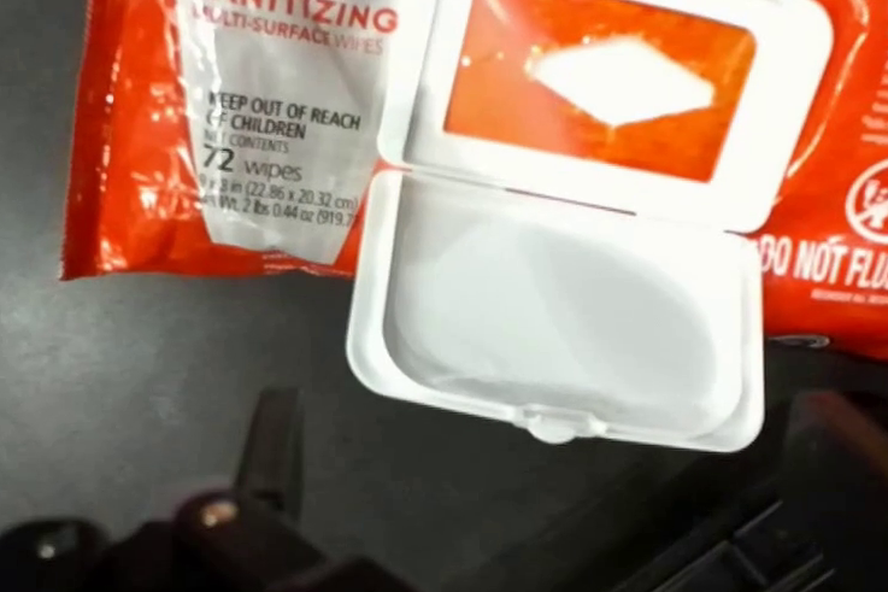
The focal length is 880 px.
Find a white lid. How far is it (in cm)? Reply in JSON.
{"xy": [557, 314], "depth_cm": 23.1}
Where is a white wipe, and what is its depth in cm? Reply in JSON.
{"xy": [610, 76], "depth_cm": 23.2}
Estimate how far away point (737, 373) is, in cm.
22.7
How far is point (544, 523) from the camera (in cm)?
31.5
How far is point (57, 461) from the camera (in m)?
0.30
